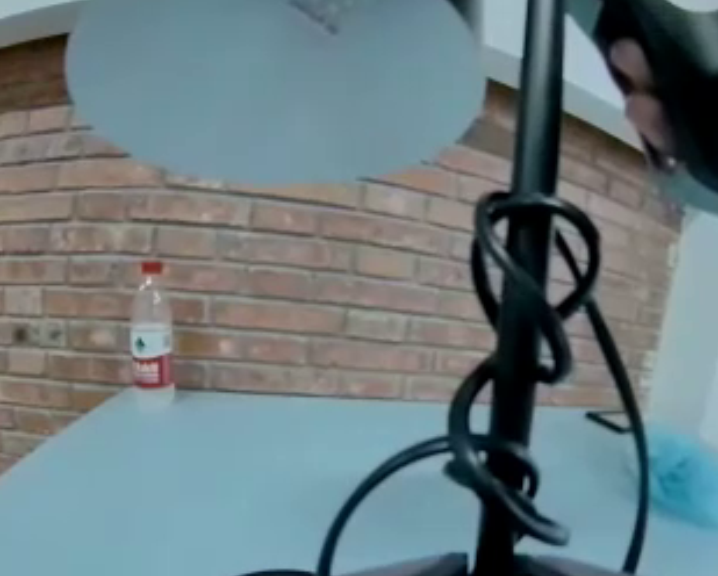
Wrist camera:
- I'd like the distance from the camera to point (503,261).
- approx. 0.089m
- I'd like the distance from the camera to point (393,196).
- approx. 0.681m
- I'd like the distance from the camera to point (321,479).
- approx. 0.370m
- I'd like the distance from the camera to point (333,468).
- approx. 0.399m
- I'd like the distance from the camera to point (528,400).
- approx. 0.082m
- I'd like the distance from the camera to point (570,198).
- approx. 0.701m
